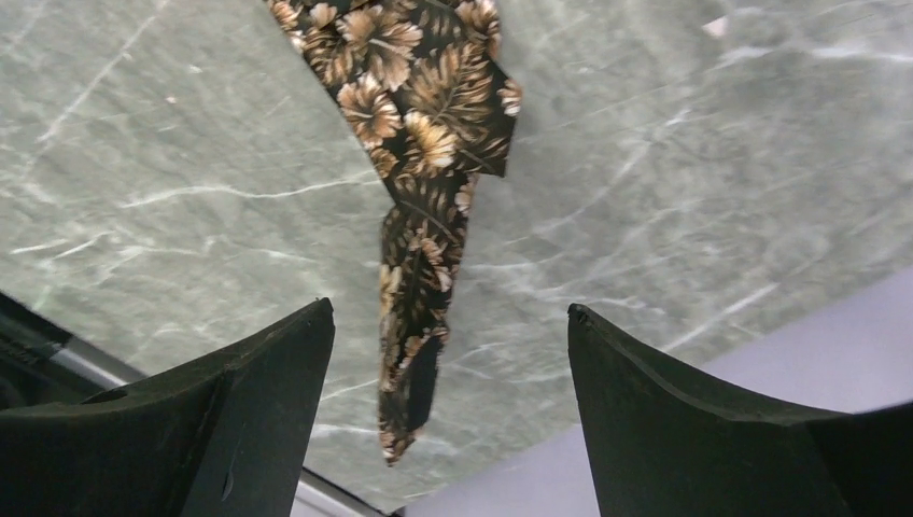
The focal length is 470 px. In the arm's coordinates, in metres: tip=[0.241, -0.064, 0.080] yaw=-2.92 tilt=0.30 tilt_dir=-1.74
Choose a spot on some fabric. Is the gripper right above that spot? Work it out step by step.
Fabric: at (397, 54)
Going straight down, the gripper lands at: (437, 243)
Offset right in the image ≈ -0.011 m
Offset up in the image ≈ 0.066 m
Image right, in the arm's axes = (cos(yaw), sin(yaw)) = (cos(-2.92), sin(-2.92)) = (-0.976, -0.220)
Image up, in the arm's axes = (-sin(yaw), cos(yaw)) = (0.220, -0.976)
Move = offset right · image right + offset up · image up = -0.011 · (-0.976, -0.220) + 0.066 · (0.220, -0.976) = (0.025, -0.062) m
Target = tip + move = (0.241, -0.064) + (0.025, -0.062) = (0.266, -0.126) m
Length of the move = √(0.025² + (-0.062)²) = 0.067 m
Lined up (within 0.02 m)? 0.067 ≥ 0.02, so no
